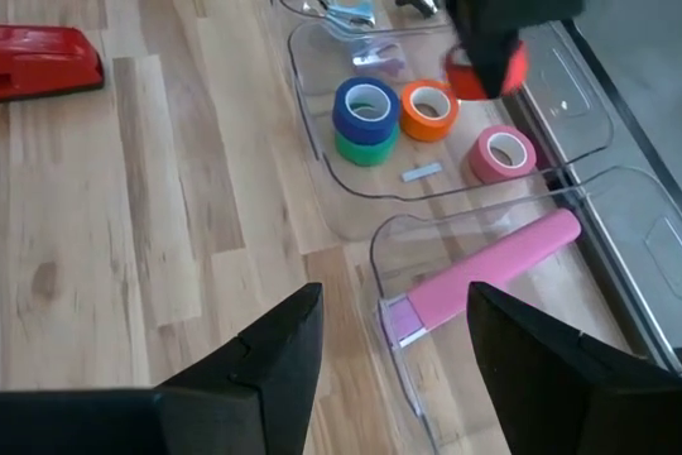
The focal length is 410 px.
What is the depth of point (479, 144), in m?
0.416
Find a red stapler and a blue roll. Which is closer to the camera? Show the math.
Red stapler: pixel (17, 62), depth ≈ 34.6 cm
Blue roll: pixel (368, 101), depth ≈ 39.2 cm
Depths: 34.6 < 39.2
Answer: red stapler
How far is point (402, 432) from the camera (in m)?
0.320
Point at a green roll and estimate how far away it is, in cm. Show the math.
Location: (364, 156)
Opposite edges: (339, 150), (395, 145)
Apparent span = √((395 - 339)² + (150 - 145)²) = 56 px
Physical span ≈ 5.4 cm
Depth = focal length × physical span / apparent span = 410 × 5.4 / 56 = 39.5 cm
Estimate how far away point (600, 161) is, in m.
0.395
